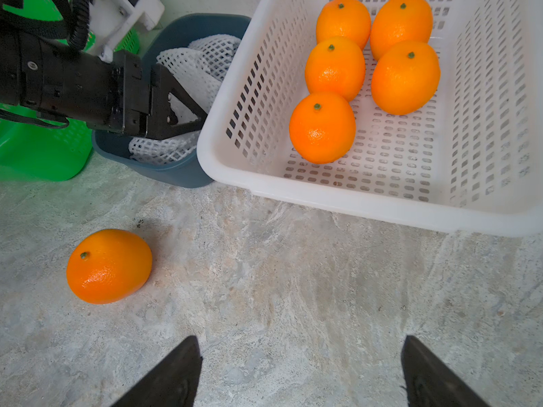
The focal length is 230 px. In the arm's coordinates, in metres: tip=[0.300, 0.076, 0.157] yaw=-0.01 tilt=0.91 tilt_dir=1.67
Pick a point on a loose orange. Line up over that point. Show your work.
Loose orange: at (109, 266)
Spot straight below the gripper: (320, 338)
Gap right in the image: about -0.210 m
Gap up in the image: about 0.061 m
Image right, in the arm's axes = (cos(yaw), sin(yaw)) = (cos(-0.01), sin(-0.01)) = (1.000, -0.010)
Image up, in the arm's axes = (-sin(yaw), cos(yaw)) = (0.010, 1.000)
Move = gap right * image right + gap up * image up = -0.210 * (1.000, -0.010) + 0.061 * (0.010, 1.000) = (-0.209, 0.063) m
Goal = tip + move = (0.300, 0.076) + (-0.209, 0.063) = (0.091, 0.139) m
Length of the move = sqrt((-0.209)^2 + 0.063^2) = 0.218 m
Lined up already (within 0.02 m)? 0.218 >= 0.02, so no
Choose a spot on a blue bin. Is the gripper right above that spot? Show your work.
Blue bin: at (165, 172)
Spot straight below the gripper: (320, 338)
Gap right in the image: about -0.165 m
Gap up in the image: about 0.155 m
Image right, in the arm's axes = (cos(yaw), sin(yaw)) = (cos(-0.01), sin(-0.01)) = (1.000, -0.010)
Image up, in the arm's axes = (-sin(yaw), cos(yaw)) = (0.010, 1.000)
Move = gap right * image right + gap up * image up = -0.165 * (1.000, -0.010) + 0.155 * (0.010, 1.000) = (-0.163, 0.157) m
Goal = tip + move = (0.300, 0.076) + (-0.163, 0.157) = (0.137, 0.233) m
Length of the move = sqrt((-0.163)^2 + 0.157^2) = 0.226 m
Lined up (within 0.02 m)? 0.226 >= 0.02, so no
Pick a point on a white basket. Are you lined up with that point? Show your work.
White basket: at (386, 208)
Spot straight below the gripper: (320, 338)
Gap right in the image: about 0.054 m
Gap up in the image: about 0.076 m
Image right, in the arm's axes = (cos(yaw), sin(yaw)) = (cos(-0.01), sin(-0.01)) = (1.000, -0.010)
Image up, in the arm's axes = (-sin(yaw), cos(yaw)) = (0.010, 1.000)
Move = gap right * image right + gap up * image up = 0.054 * (1.000, -0.010) + 0.076 * (0.010, 1.000) = (0.055, 0.075) m
Goal = tip + move = (0.300, 0.076) + (0.055, 0.075) = (0.355, 0.151) m
Length of the move = sqrt(0.055^2 + 0.075^2) = 0.093 m
Lined up (within 0.02 m)? 0.093 >= 0.02, so no
